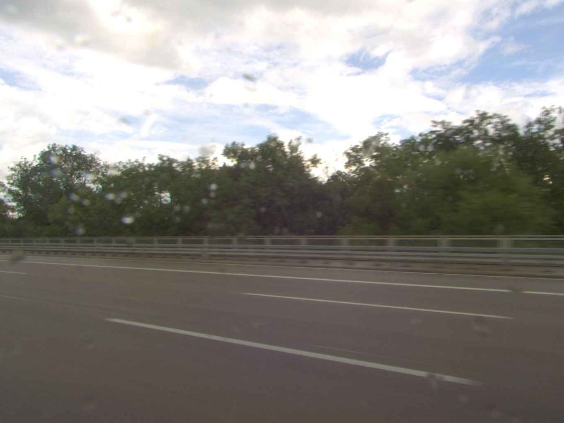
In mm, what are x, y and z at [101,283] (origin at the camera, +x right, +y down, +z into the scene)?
(-5656, 2207, 12990)

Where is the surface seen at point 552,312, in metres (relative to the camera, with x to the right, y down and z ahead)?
(5.24, 1.88, 7.45)

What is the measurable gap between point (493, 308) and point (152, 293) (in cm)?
819

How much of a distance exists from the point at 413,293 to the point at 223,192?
72.1 ft

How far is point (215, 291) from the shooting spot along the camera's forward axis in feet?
35.6

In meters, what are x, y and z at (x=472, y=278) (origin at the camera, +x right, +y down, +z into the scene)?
(6.57, 2.22, 13.46)

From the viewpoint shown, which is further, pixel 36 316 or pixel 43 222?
pixel 43 222

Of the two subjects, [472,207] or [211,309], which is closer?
[211,309]

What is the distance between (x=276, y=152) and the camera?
37648mm

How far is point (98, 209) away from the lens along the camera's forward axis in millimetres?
42083

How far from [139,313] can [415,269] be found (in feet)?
38.3

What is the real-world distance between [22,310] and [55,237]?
125 ft

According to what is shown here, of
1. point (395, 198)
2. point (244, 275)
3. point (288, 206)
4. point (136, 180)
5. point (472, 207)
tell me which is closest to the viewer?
point (244, 275)

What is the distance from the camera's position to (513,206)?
20.0 meters

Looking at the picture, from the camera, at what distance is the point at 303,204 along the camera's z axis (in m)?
36.8

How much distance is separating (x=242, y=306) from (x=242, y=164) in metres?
30.4

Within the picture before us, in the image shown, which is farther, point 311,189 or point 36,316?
point 311,189

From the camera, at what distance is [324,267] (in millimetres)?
18576

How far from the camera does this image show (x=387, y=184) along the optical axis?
3316 cm

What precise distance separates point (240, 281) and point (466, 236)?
13.3 metres

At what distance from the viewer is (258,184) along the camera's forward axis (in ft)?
117

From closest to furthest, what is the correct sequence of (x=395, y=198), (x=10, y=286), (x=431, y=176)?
1. (x=10, y=286)
2. (x=431, y=176)
3. (x=395, y=198)

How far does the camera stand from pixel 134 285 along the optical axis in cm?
1262
